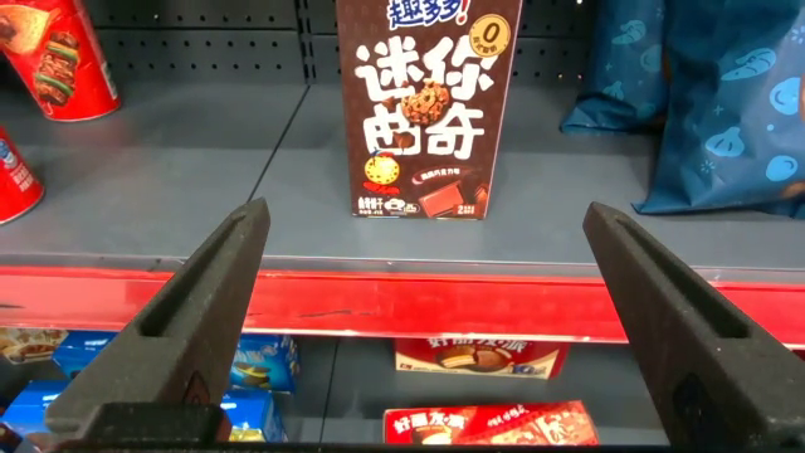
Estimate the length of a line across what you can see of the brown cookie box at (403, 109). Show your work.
True size ≈ 9.6 cm
Endpoints: (345, 109), (503, 109)
Size in pixels = 503 - 345 = 158 px
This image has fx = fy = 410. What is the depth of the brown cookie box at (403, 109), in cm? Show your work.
Depth = focal length × true size / size in pixels = 410 × 9.6 / 158 = 24.9 cm
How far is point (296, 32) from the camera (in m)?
0.449
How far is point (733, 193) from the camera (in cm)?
26.3
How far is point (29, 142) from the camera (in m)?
0.370
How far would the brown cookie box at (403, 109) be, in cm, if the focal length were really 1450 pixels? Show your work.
Depth = focal length × true size / size in pixels = 1450 × 9.6 / 158 = 88.1 cm
